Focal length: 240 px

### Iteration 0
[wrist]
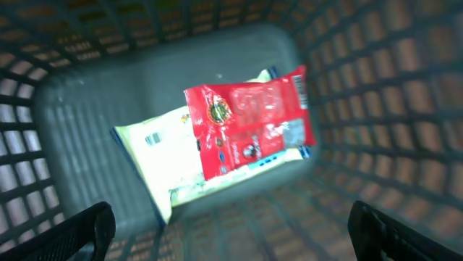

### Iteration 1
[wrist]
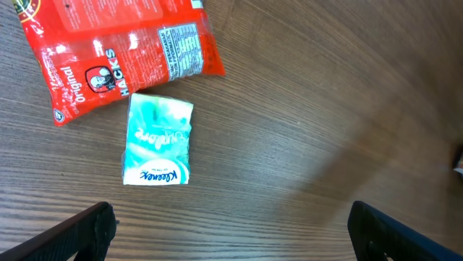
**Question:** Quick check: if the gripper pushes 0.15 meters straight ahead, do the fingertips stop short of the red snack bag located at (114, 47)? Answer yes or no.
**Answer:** No

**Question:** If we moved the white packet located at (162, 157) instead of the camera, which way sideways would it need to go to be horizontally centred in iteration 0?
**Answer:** Right

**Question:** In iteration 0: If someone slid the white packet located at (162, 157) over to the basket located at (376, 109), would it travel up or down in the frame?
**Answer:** Up

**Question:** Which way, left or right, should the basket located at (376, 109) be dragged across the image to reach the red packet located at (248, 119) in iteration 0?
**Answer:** Left

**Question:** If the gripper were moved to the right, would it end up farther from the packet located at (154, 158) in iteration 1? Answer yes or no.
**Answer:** Yes

